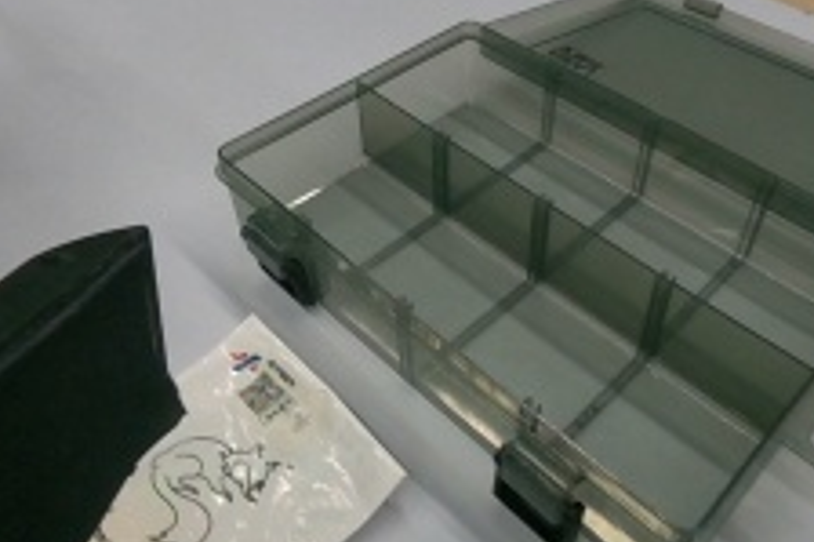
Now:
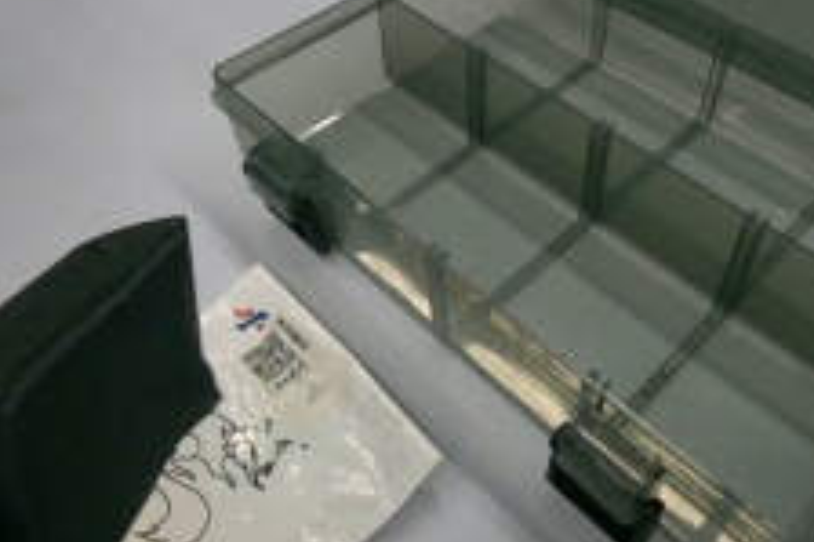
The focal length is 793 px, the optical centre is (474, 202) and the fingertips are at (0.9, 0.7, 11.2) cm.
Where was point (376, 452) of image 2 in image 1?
[352, 471]
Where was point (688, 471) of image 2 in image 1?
[604, 478]
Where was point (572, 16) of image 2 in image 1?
[526, 104]
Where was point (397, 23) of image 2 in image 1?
[374, 110]
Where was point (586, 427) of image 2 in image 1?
[523, 444]
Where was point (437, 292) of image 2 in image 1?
[405, 338]
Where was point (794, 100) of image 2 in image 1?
[708, 178]
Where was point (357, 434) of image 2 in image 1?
[337, 457]
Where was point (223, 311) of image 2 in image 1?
[222, 354]
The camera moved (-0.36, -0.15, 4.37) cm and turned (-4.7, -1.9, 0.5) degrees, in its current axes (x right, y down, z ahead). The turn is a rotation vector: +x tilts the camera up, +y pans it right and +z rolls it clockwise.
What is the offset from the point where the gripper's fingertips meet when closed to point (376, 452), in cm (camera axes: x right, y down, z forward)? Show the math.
In image 1: (352, 471)
Lens distortion: small
With the camera's turn undone = (352, 471) rotated by (4.7, 1.9, -0.5) degrees = (383, 400)
Shift in y = 400 - 452 = -52 px
Pixels from centre = 400 - 202 = 198 px
Depth = (focal length * move down - pixels from centre * move ahead) / shift = (793 * (-0.15) - 198 * 4.37) / (-52) = (-118.95 - 865.26) / (-52) = -984.21 / (-52) = 18.9 cm
Right of the camera = (x - centre x) * depth / focal length = (376 - 474) * 18.9 / 793 = -2.3 cm
Down from the camera = (y - centre y) * depth / focal length = (452 - 202) * 18.9 / 793 = 6.0 cm
From the fingertips = (right, down, depth) - fingertips = (-2.3, 6.0, 18.9) - (0.9, 0.7, 11.2) = (-3.2, 5.3, 7.7) cm
Between the fingers? no
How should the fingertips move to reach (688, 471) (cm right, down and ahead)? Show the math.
In image 1: (604, 478)
Lens distortion: small
With the camera's turn undone = (604, 478) rotated by (4.7, 1.9, -0.5) degrees = (630, 407)
Shift in y = 407 - 471 = -64 px
Pixels from centre = 407 - 202 = 205 px
Depth = (focal length * move down - pixels from centre * move ahead) / shift = (793 * (-0.15) - 205 * 4.37) / (-64) = (-118.95 - 895.85) / (-64) = -1014.8 / (-64) = 15.9 cm
Right of the camera = (x - centre x) * depth / focal length = (688 - 474) * 15.9 / 793 = 4.3 cm
Down from the camera = (y - centre y) * depth / focal length = (471 - 202) * 15.9 / 793 = 5.4 cm
From the fingertips = (right, down, depth) - fingertips = (4.3, 5.4, 15.9) - (0.9, 0.7, 11.2) = (3.4, 4.7, 4.7) cm
Between the fingers? no
